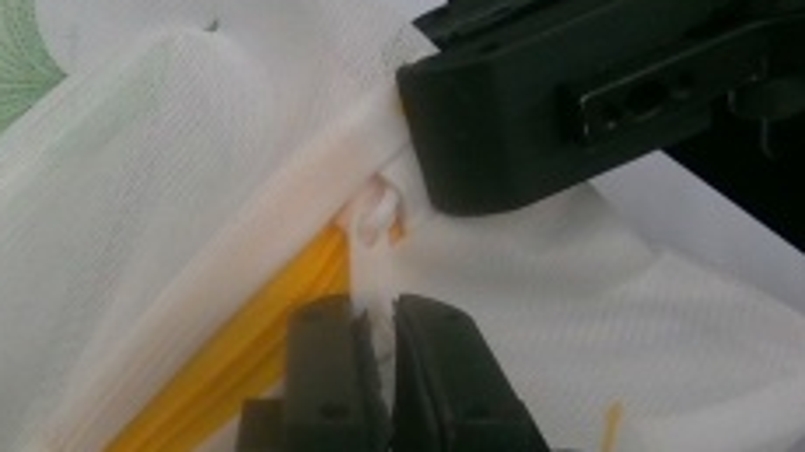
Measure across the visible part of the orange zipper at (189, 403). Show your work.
True size ≈ 1.1 cm
Opposite edges: (168, 382), (215, 429)
Apparent size = sqrt((215 - 168)^2 + (429 - 382)^2) = 66 px
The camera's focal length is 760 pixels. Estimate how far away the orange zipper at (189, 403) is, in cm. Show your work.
Depth = focal length * true size / apparent size = 760 * 1.1 / 66 = 12.7 cm
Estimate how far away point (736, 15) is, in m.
0.137
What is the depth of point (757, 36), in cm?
13.3
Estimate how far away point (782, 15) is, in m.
0.131
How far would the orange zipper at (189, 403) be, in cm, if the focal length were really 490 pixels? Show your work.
Depth = focal length * true size / apparent size = 490 * 1.1 / 66 = 8.2 cm
